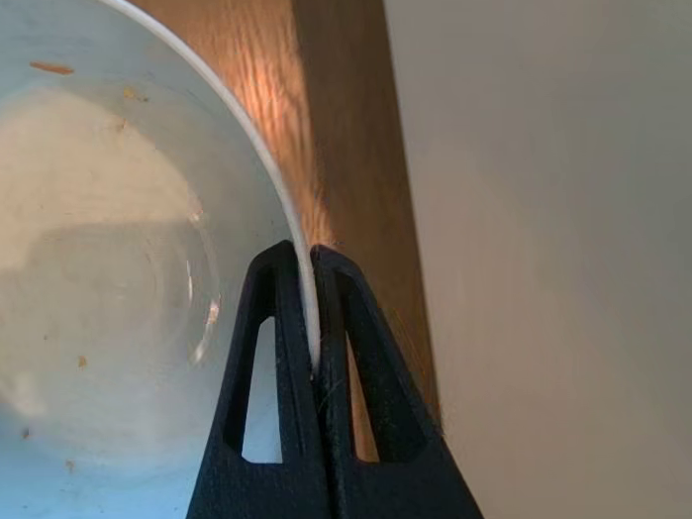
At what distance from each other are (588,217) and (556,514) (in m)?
0.160

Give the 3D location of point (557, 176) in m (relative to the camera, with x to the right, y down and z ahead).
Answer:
(0.091, -0.036, 0.299)

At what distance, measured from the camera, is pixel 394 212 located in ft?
2.011

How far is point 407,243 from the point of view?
2.017 feet

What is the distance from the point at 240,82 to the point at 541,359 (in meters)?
0.366

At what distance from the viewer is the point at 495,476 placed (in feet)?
1.301

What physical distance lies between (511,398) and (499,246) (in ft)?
0.282

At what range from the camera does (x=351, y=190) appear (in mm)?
601

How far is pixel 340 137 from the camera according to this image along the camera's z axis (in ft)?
1.955

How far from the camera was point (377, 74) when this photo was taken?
1.971 ft

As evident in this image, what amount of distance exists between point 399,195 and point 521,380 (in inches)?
11.42

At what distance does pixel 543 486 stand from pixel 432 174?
0.190 metres

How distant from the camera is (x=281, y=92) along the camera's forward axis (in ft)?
1.904

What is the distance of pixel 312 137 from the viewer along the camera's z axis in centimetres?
58.9

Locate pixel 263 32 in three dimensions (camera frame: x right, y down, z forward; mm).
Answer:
(-75, -201, 572)

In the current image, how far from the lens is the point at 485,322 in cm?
38.2

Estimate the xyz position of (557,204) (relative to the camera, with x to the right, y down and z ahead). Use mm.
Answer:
(93, -24, 302)

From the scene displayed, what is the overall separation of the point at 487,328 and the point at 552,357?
6.0 cm

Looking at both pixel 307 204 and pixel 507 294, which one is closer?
pixel 507 294
